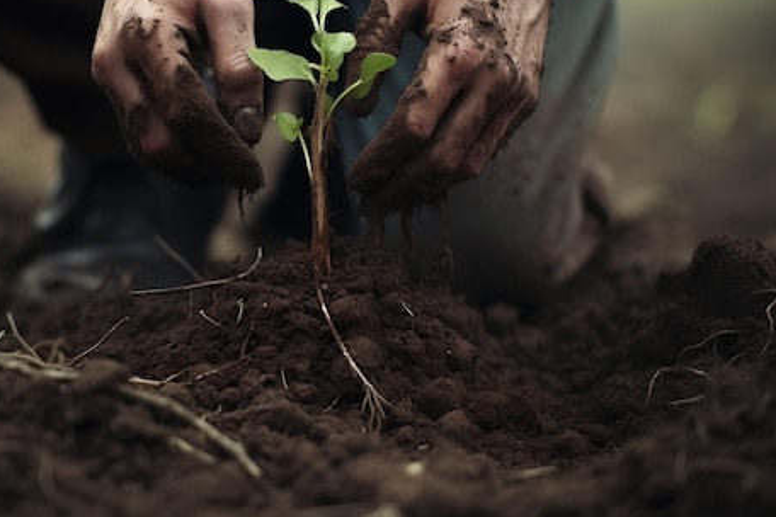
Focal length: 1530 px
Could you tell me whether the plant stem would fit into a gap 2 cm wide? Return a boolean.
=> true
